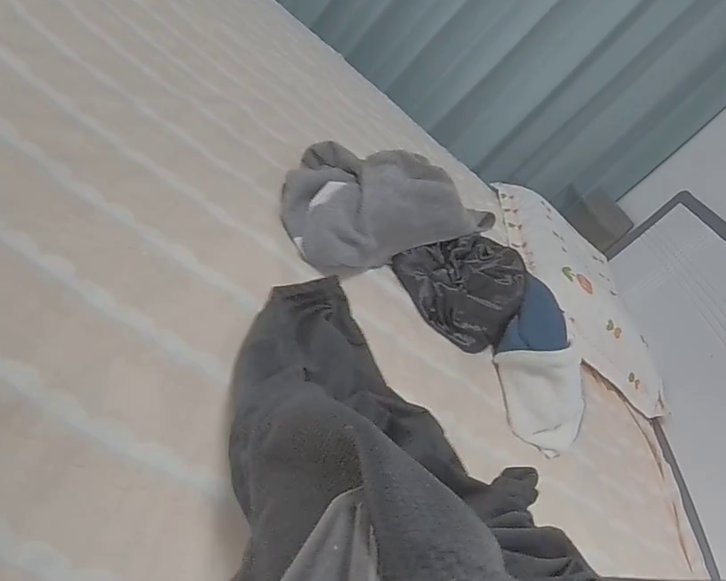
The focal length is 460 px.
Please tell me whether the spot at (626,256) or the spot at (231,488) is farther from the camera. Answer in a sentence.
Of the spot at (626,256) and the spot at (231,488), the one with the larger depth is the spot at (626,256).
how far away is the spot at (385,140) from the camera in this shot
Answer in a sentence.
The spot at (385,140) is at a depth of 92.5 cm.
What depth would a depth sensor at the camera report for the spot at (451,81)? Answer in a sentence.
In camera coordinates, the spot at (451,81) has a depth of 146.1 cm.
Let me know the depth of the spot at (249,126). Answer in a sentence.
The camera is separated from the spot at (249,126) by 54.7 cm.
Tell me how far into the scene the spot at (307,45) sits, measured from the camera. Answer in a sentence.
Judging by eye, the spot at (307,45) is 101.8 cm from the camera.
